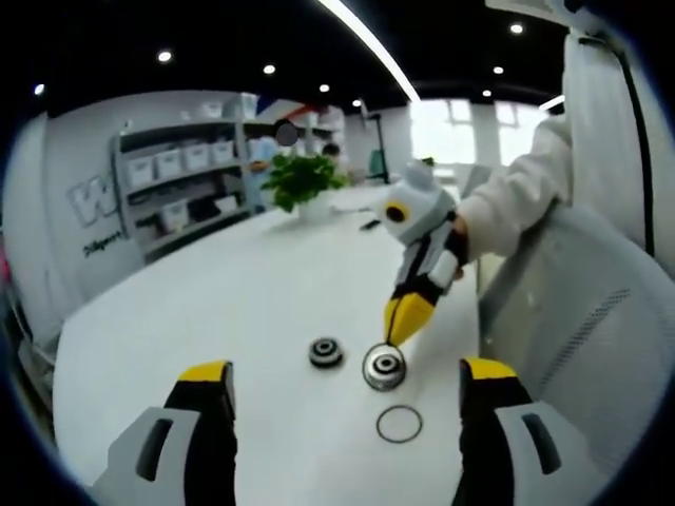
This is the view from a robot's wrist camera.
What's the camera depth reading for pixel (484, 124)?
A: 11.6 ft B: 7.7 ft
A: 11.6 ft
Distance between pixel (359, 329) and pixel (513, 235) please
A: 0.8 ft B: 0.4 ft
A: 0.8 ft
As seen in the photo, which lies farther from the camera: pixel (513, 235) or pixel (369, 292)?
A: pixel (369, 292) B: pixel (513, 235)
A: pixel (369, 292)
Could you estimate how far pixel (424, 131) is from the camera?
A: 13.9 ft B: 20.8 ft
A: 13.9 ft
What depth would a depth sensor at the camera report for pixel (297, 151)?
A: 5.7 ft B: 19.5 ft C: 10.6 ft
C: 10.6 ft
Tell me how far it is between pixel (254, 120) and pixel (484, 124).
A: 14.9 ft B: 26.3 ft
A: 14.9 ft
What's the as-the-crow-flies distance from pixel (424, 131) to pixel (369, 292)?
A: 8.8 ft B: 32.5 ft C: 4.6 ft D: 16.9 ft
D: 16.9 ft
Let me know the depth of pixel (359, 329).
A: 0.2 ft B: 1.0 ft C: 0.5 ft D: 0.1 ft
B: 1.0 ft
